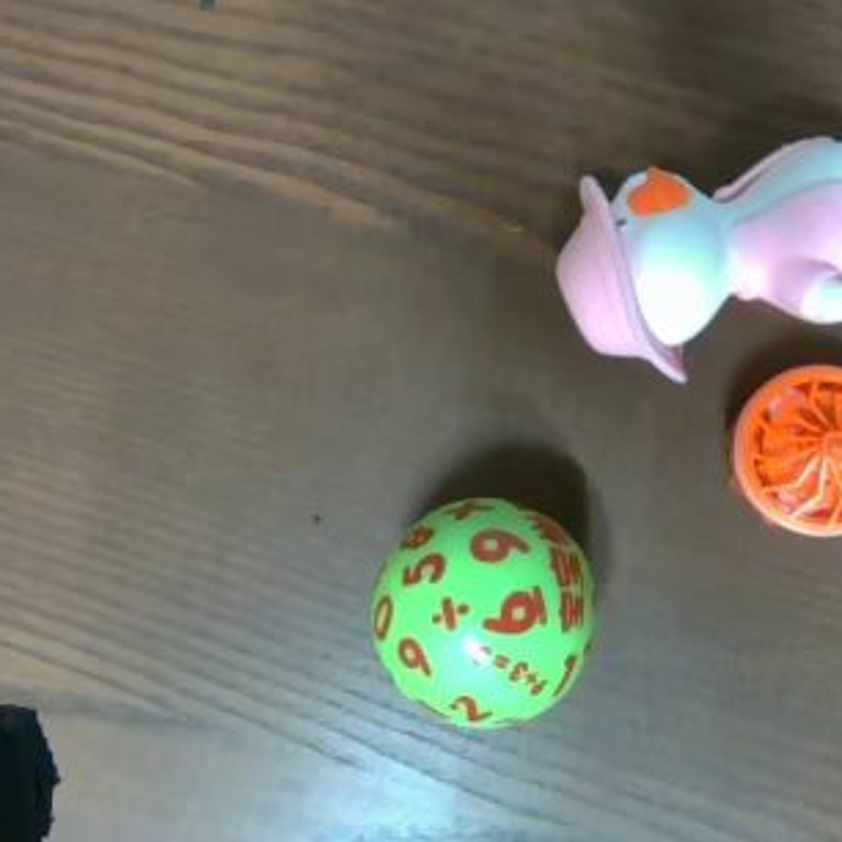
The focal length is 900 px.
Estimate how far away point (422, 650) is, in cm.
24.0
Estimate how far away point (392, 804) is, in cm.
30.0
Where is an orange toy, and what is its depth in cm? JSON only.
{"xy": [821, 436], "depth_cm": 27.0}
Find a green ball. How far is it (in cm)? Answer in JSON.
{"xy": [485, 609], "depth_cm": 23.5}
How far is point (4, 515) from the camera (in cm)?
31.8
